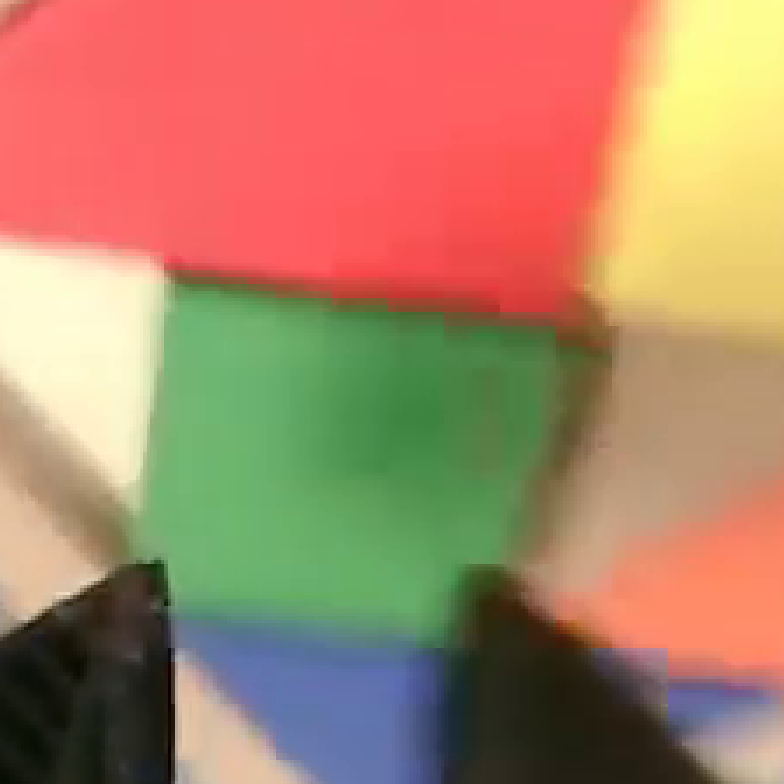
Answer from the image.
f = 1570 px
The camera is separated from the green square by 14.9 cm.
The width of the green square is 3.7 cm.
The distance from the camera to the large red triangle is 13.4 cm.
